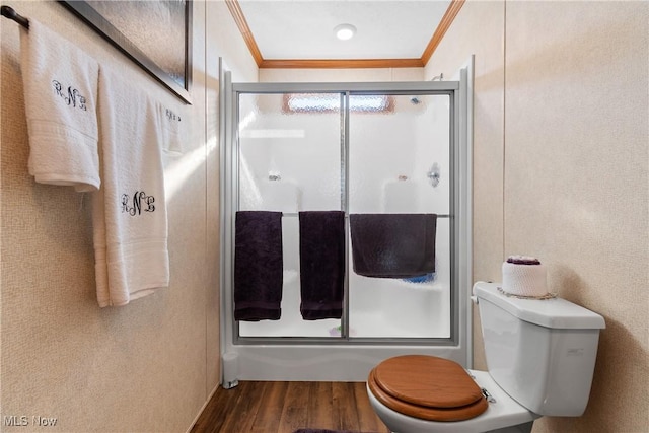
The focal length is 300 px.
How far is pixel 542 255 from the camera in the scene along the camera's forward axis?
113 centimetres

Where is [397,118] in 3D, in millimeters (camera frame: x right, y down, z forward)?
(456, -619, 1908)

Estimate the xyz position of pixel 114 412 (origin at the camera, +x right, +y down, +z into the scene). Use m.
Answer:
(-0.63, 0.59, 0.91)

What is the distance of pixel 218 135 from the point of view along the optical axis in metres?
1.80

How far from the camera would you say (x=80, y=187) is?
2.22ft

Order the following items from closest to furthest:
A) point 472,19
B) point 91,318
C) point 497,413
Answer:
point 91,318, point 497,413, point 472,19

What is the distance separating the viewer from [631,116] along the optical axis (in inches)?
31.3

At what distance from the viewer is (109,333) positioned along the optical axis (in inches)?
34.9

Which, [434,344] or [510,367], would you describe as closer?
[510,367]

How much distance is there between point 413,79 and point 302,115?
4.58 feet

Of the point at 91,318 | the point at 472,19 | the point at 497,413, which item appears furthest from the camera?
the point at 472,19

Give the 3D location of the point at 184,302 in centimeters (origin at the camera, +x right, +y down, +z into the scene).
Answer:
(-63, 39, 137)

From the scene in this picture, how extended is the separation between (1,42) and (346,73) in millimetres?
2553

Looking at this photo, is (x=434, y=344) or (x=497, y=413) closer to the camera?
(x=497, y=413)

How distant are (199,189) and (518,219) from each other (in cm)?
148

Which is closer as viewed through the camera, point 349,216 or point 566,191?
point 566,191

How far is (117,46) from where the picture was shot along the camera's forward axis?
90 cm

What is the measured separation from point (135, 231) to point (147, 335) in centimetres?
45

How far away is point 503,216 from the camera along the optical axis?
4.61ft

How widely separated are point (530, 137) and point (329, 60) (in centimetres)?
204

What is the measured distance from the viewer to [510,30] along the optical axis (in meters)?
1.36

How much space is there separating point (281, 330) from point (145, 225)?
1.30m

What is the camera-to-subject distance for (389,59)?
274 cm
